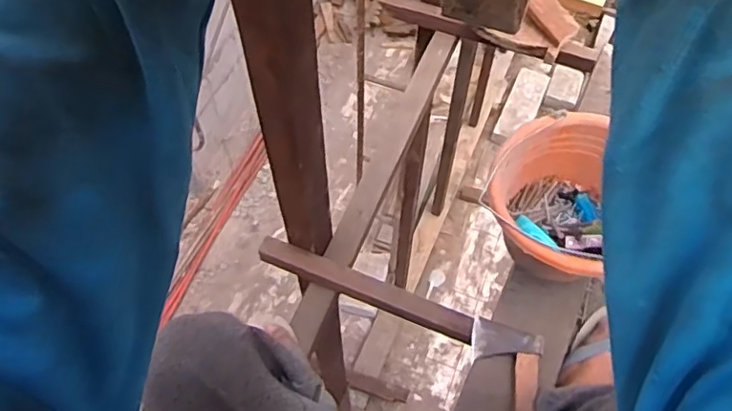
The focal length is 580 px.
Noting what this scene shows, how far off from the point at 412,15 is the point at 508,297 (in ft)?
2.46

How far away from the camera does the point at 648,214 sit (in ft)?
0.76

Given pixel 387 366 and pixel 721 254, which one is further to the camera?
pixel 387 366

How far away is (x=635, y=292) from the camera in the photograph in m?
0.25

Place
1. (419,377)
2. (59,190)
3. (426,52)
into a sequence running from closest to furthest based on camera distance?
1. (59,190)
2. (426,52)
3. (419,377)

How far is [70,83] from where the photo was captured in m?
0.21

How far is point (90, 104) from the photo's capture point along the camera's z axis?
0.707 ft

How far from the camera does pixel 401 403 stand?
264.3 centimetres

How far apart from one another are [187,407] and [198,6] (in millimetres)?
351

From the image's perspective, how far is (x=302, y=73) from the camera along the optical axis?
64.1cm

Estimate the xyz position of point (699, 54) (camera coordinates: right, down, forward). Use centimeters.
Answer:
(11.6, -5.2, 20.2)

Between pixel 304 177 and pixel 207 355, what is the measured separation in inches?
14.07

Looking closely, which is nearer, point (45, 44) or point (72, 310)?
point (45, 44)

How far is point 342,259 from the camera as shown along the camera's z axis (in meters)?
1.06

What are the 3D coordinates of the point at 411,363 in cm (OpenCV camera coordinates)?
(21.8, 75.9, 278.2)

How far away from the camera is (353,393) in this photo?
2.65 meters

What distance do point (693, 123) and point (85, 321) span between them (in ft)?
0.83

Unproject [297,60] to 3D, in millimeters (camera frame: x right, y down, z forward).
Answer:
(-73, -154, 616)

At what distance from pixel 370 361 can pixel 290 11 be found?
7.818ft

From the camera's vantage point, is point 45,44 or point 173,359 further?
point 173,359

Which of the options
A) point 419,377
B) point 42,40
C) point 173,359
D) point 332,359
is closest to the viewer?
point 42,40

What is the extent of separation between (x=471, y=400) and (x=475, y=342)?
0.260 ft

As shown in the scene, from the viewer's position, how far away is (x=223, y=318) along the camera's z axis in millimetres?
511
